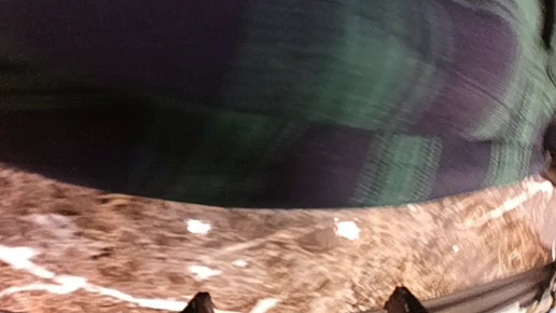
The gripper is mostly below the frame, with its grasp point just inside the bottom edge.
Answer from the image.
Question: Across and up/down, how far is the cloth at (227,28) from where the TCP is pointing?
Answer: 2.1 cm to the left, 6.7 cm up.

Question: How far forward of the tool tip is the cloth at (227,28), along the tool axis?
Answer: About 3.7 cm.

